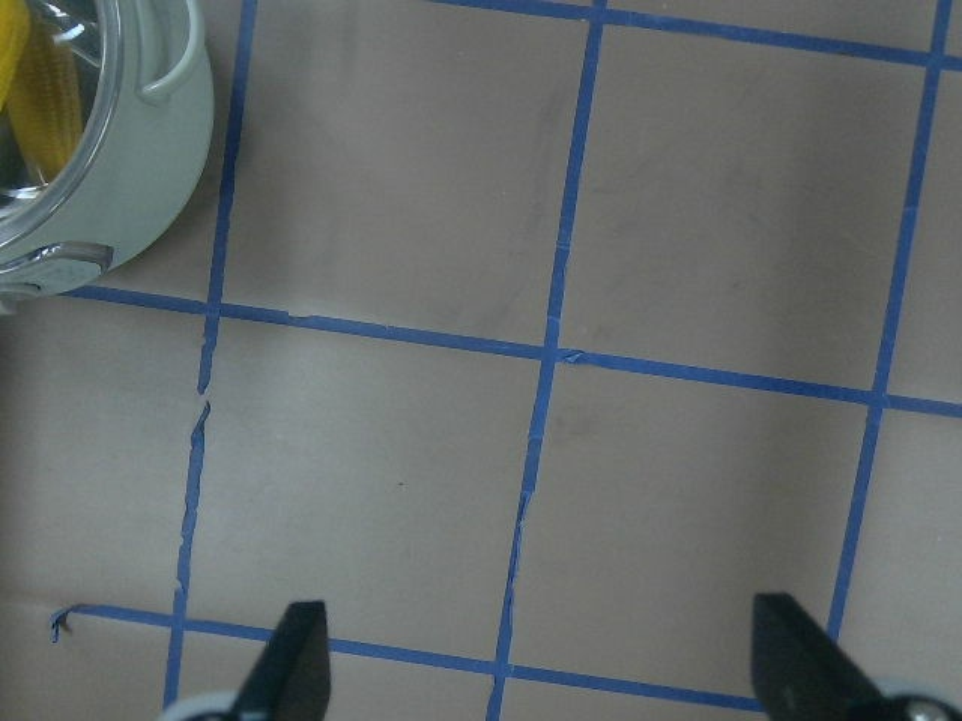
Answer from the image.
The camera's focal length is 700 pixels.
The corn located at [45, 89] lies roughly 44.8 cm from the fingertips.
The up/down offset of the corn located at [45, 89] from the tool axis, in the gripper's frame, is 19.7 cm up.
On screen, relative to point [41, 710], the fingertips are higher.
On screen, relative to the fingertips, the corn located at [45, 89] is higher.
